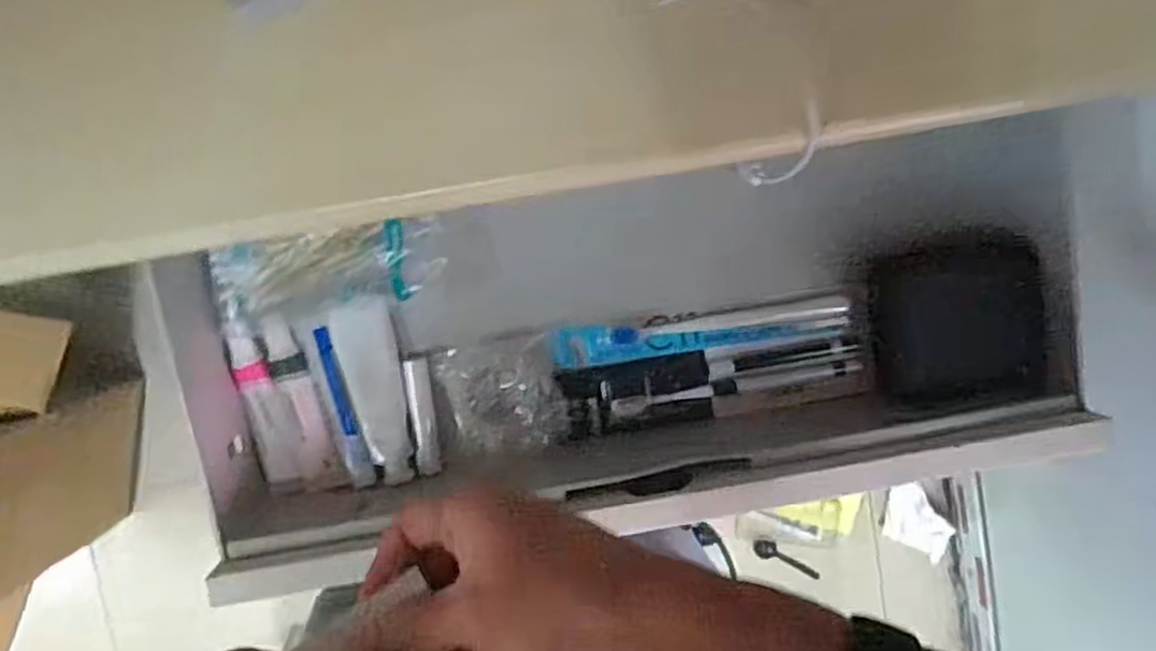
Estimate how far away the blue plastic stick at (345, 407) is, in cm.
53.6
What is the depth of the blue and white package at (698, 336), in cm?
55.1
